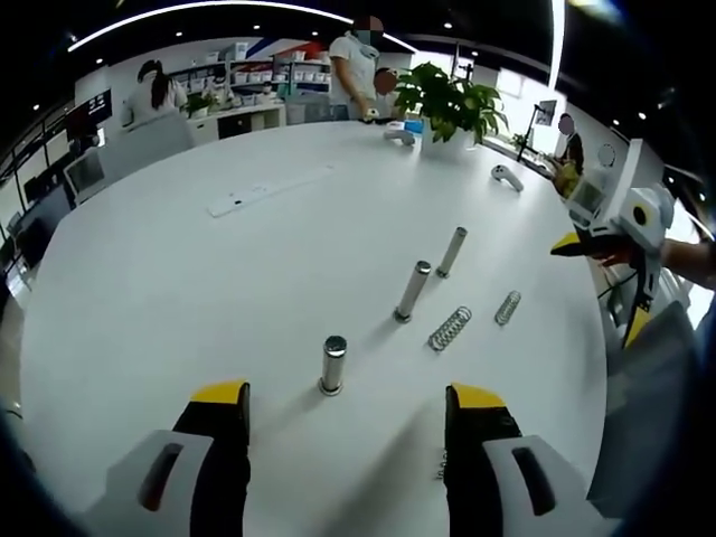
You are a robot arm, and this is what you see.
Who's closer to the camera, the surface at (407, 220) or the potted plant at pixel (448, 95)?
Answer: The surface at (407, 220) is nearer.
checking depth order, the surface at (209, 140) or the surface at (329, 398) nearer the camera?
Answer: The surface at (329, 398), it seems.
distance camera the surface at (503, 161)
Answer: Close to 105.4 centimetres.
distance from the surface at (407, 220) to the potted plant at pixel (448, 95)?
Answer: Best guess: 51.5 centimetres.
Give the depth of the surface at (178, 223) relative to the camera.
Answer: The surface at (178, 223) sits about 27.3 centimetres away.
